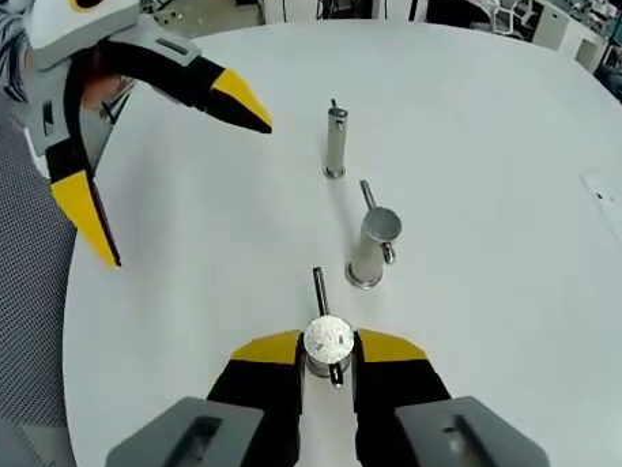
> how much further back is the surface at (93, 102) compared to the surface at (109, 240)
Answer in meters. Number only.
0.030
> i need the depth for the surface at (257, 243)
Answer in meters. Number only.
0.208
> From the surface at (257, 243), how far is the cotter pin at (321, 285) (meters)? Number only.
0.060
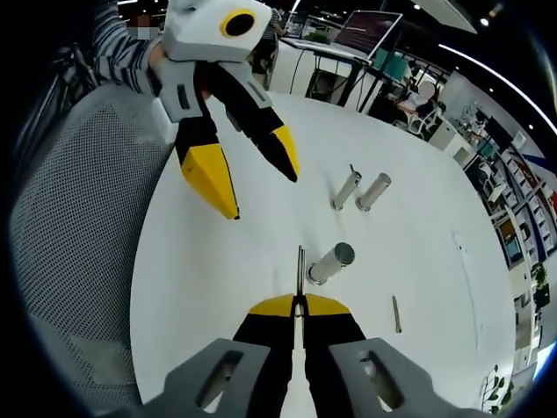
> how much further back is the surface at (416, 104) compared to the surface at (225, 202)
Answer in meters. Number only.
1.529
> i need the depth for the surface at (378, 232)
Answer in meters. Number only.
0.242
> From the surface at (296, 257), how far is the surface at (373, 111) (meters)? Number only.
2.310
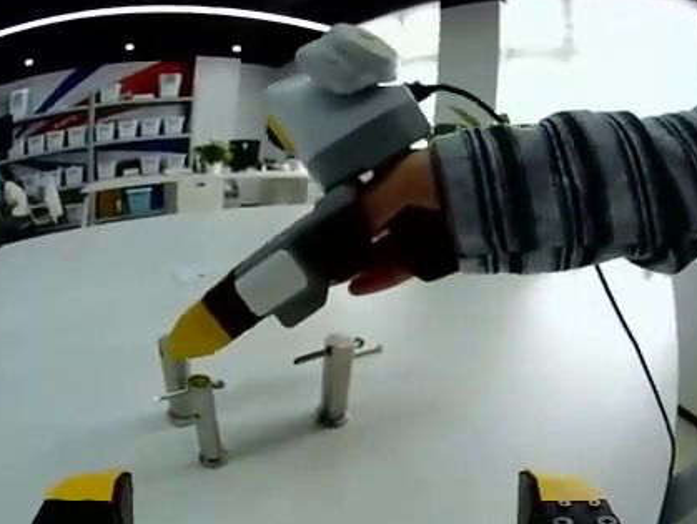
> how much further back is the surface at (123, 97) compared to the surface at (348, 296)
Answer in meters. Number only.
3.529
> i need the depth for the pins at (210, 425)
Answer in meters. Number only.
0.171
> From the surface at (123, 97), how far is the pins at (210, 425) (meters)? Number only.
5.581
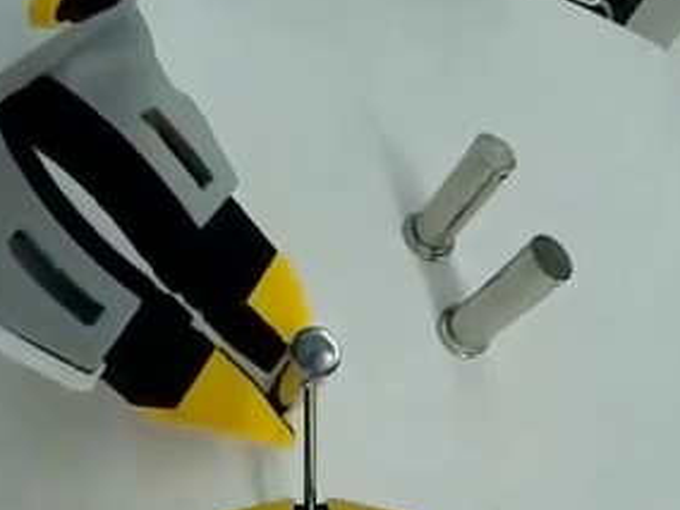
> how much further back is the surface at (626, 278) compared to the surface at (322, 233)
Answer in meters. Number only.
0.066
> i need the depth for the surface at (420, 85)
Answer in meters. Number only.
0.321
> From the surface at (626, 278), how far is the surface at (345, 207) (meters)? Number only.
0.194
